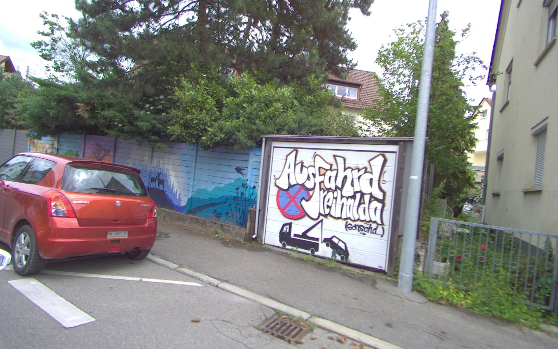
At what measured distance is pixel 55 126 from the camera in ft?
27.1

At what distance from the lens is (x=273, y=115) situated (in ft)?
21.6

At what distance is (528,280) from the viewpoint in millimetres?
4409

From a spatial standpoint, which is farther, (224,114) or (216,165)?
(216,165)

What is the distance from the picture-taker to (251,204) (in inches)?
259

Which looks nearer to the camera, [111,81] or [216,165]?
[216,165]

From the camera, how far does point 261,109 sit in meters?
6.59

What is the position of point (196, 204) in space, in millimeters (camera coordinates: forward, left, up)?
(7409, 2155, -552)

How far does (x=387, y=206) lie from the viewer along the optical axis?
532cm

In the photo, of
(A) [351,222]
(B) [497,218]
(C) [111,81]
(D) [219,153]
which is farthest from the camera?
(B) [497,218]

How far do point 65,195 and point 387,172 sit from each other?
5001 millimetres

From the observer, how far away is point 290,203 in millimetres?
6218

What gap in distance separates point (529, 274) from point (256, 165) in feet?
17.0

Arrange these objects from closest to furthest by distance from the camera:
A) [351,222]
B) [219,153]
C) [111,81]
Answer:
[351,222], [219,153], [111,81]

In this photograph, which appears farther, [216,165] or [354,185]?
[216,165]

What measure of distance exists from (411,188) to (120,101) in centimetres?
658

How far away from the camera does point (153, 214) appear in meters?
4.56

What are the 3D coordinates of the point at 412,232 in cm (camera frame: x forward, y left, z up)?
(463, -214, -78)

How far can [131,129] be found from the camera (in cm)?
731

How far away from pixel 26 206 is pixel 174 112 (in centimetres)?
386

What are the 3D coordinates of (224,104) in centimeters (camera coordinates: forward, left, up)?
(733, 143, 191)

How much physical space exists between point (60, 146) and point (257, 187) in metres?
9.05

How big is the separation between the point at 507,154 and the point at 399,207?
6093 millimetres
